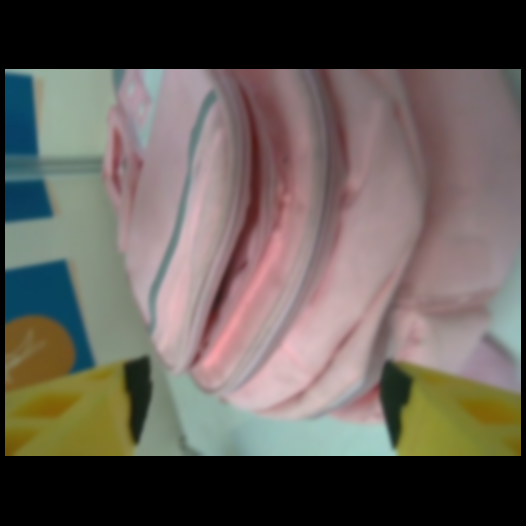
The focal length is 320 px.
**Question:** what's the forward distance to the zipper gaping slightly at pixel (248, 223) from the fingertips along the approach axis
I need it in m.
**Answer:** roughly 0.082 m

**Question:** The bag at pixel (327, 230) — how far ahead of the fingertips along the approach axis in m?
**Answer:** roughly 0.066 m

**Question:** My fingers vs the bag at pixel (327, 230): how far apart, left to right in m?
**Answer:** 0.028 m to the right

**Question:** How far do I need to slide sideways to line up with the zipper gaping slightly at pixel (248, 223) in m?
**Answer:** 0.009 m to the left

